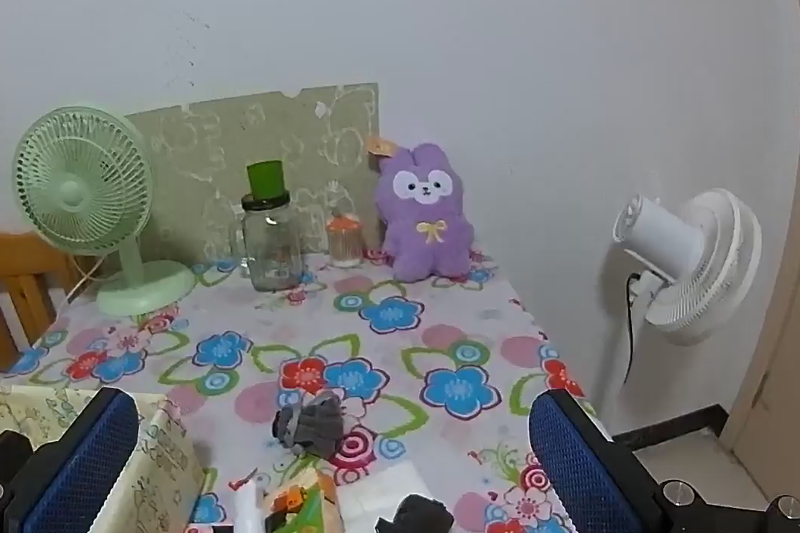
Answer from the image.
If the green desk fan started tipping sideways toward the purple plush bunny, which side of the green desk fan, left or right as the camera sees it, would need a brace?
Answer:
Right.
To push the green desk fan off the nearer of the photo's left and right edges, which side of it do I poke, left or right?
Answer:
Right.
